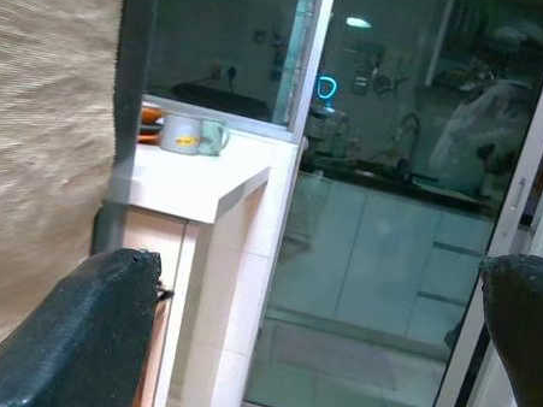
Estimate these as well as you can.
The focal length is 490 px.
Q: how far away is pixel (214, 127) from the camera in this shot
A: 102 centimeters
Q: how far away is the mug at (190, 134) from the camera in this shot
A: 99 centimeters
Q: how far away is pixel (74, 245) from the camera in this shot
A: 39 centimeters
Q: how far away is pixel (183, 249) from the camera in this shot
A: 68 centimeters
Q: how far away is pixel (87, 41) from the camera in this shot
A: 35 centimeters
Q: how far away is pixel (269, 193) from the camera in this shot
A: 111 centimeters
